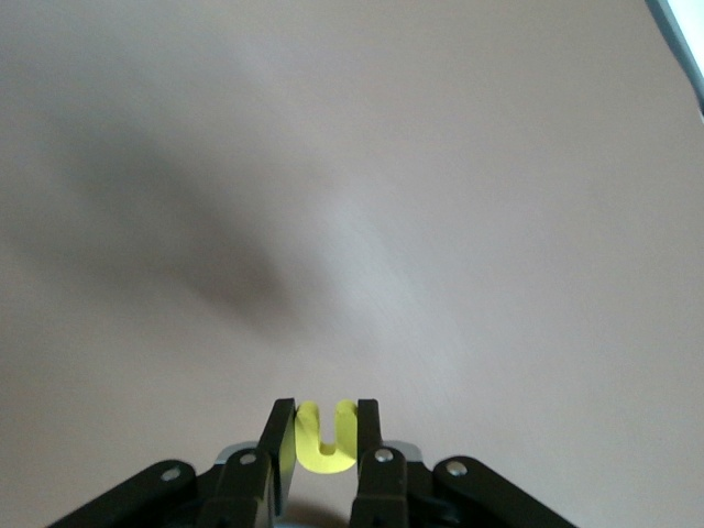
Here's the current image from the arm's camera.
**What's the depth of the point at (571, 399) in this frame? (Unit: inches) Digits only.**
11.4

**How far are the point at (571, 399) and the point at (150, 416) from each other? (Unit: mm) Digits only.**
269

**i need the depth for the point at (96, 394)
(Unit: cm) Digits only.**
23.6

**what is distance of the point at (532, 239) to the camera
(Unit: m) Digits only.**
0.270

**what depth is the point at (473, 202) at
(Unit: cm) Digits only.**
26.0

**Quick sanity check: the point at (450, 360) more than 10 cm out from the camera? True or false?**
true

